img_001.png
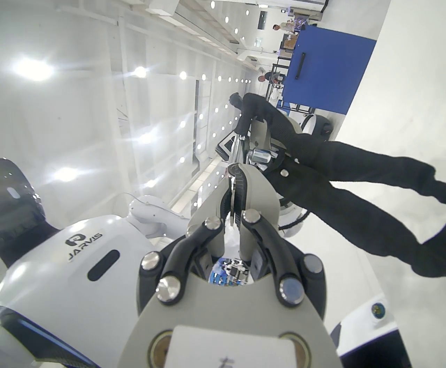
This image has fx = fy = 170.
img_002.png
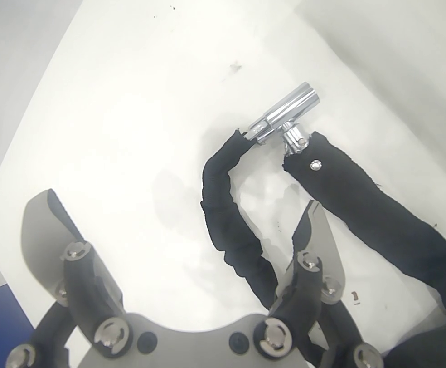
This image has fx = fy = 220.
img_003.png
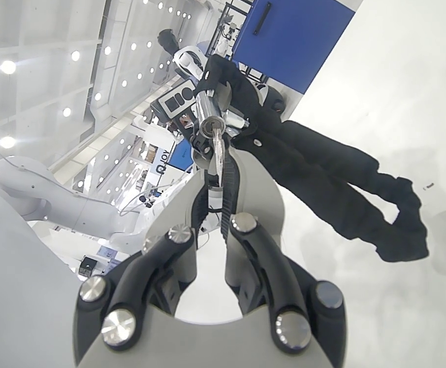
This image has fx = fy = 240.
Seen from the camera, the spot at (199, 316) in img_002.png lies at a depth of 22.6 centimetres.
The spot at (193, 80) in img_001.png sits 469.8 centimetres from the camera.
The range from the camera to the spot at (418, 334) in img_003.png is 22.3 centimetres.
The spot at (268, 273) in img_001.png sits 7.1 centimetres from the camera.
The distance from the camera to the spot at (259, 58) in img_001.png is 551.8 centimetres.
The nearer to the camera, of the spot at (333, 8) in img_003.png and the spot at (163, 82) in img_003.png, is the spot at (333, 8) in img_003.png.
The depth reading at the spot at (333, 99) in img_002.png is 16.7 centimetres.
